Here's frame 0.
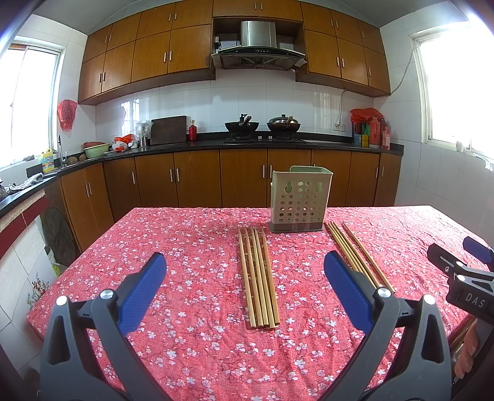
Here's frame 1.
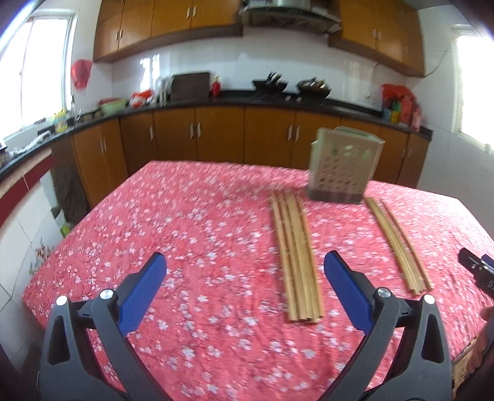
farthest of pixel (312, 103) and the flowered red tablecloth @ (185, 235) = pixel (312, 103)
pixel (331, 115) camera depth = 1247 millimeters
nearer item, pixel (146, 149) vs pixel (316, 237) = pixel (316, 237)
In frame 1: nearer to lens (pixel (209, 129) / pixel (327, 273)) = pixel (327, 273)
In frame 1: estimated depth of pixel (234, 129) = 1364 millimeters
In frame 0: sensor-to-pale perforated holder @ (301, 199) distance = 399 millimeters
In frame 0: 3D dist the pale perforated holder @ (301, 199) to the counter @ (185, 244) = 266 millimeters
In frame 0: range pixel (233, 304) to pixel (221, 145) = 1335 millimeters
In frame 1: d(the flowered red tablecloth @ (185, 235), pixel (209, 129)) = 1274 millimeters
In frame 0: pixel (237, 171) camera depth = 1507 millimeters
